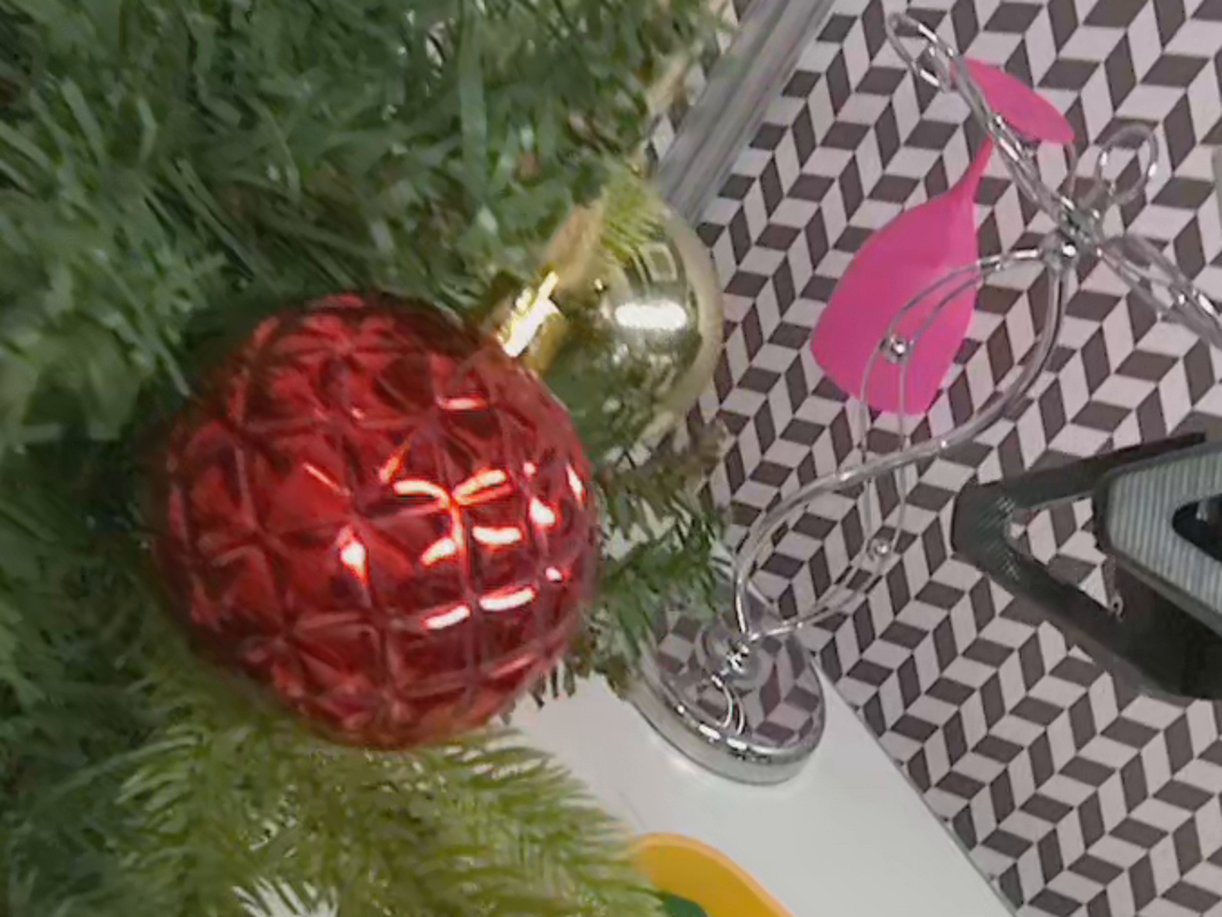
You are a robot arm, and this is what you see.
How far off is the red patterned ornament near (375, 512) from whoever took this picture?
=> 13.8 cm
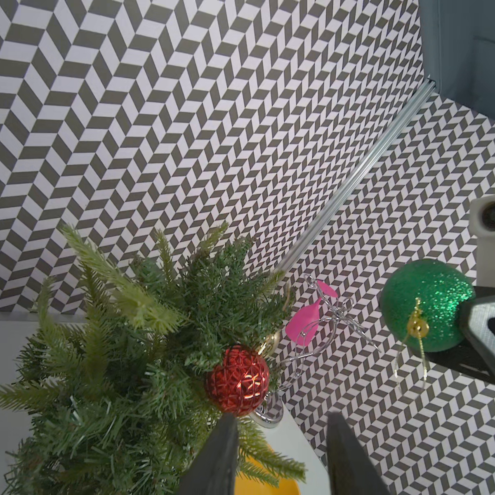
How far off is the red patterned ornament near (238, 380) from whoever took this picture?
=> 21.8 cm
